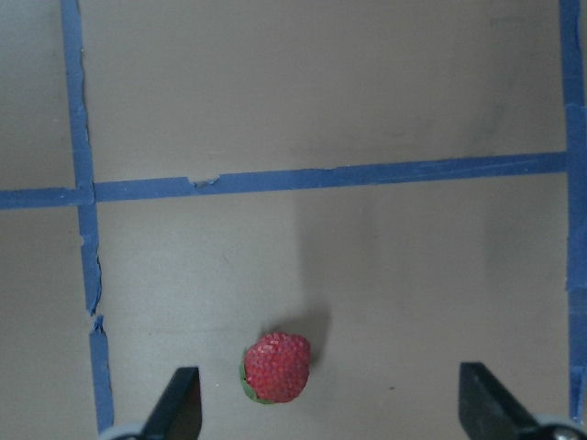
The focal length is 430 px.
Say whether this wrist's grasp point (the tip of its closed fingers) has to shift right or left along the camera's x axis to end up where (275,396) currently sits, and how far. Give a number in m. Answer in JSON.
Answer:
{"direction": "left", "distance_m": 0.021}

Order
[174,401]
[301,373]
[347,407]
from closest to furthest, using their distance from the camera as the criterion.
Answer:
[174,401] < [301,373] < [347,407]

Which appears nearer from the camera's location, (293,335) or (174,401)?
(174,401)

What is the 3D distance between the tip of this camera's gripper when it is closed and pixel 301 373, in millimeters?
39

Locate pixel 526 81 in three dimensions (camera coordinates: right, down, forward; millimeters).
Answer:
(110, -67, 202)

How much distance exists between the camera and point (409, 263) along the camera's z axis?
0.212m

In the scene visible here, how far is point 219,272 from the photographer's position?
218 mm

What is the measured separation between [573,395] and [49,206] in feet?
0.930

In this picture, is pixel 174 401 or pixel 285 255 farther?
pixel 285 255

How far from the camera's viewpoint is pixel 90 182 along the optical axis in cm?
21.7

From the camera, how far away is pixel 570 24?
0.199 meters

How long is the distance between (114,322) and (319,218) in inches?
4.74

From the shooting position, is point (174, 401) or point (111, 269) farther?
point (111, 269)

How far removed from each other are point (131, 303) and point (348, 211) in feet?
0.399

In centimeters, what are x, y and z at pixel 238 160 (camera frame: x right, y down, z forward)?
(-2.8, -3.0, 21.3)

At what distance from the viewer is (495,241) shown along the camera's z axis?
20.9 centimetres

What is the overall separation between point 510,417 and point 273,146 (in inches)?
5.89

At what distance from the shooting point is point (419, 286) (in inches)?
8.38

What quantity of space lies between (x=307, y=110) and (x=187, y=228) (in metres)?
0.085

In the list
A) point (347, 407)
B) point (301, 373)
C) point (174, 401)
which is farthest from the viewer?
point (347, 407)

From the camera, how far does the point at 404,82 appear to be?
8.09 inches

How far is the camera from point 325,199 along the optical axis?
21.2cm

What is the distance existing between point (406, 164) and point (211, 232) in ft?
0.338

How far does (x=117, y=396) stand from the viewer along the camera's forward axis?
226mm

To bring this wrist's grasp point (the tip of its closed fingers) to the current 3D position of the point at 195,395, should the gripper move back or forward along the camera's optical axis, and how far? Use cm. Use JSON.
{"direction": "back", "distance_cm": 2.0}

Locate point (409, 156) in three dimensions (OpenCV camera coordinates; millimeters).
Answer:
(56, -32, 208)

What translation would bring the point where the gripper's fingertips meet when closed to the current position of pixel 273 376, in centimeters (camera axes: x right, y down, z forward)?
(-2.2, 1.2, 3.0)
